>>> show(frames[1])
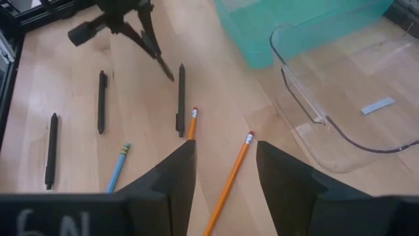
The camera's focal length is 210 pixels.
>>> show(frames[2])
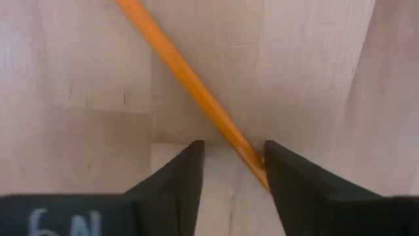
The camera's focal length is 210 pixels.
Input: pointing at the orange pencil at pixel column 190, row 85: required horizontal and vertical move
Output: 0.7 inches left, 1.5 inches up
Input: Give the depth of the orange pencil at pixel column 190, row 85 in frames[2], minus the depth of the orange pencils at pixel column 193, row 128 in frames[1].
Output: -9.3 inches
